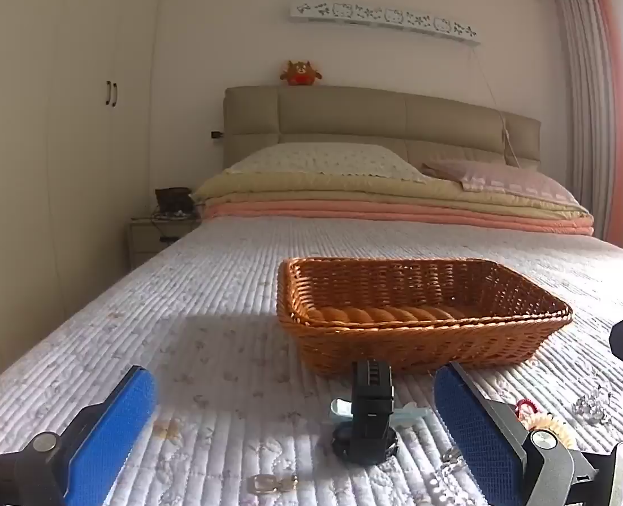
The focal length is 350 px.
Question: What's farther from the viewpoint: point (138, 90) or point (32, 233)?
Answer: Point (138, 90).

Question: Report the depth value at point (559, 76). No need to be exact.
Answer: Approx. 1.8 meters.

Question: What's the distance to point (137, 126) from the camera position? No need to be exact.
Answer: Approx. 1.7 meters.

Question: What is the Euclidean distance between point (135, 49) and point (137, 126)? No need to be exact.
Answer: Approx. 0.5 meters.

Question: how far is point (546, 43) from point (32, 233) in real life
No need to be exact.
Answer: Approx. 3.1 meters.

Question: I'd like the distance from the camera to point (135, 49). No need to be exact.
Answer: Approx. 1.5 meters.

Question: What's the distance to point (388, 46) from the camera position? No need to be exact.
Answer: Approx. 1.7 meters.

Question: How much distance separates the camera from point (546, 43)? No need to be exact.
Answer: Approx. 1.7 meters.

